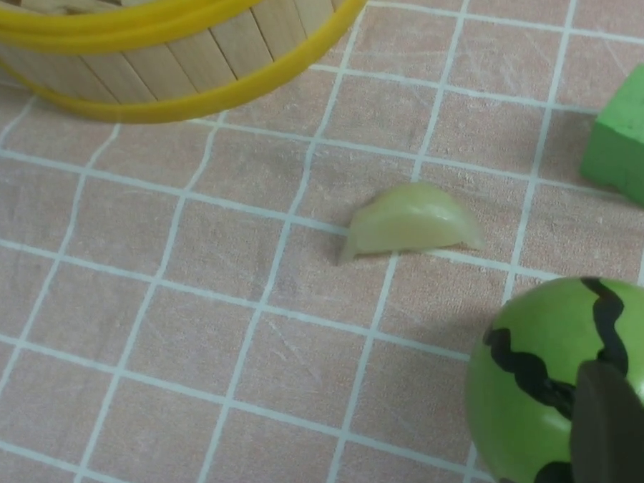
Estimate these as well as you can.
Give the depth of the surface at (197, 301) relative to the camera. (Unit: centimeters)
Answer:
approximately 27.9 cm
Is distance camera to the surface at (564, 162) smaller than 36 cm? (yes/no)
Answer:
yes
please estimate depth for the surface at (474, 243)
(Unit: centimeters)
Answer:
approximately 26.1 cm
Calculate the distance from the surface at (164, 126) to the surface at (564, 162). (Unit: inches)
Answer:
approximately 7.2 in
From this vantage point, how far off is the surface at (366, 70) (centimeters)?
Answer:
approximately 30.5 cm
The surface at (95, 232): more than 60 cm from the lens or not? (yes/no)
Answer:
no
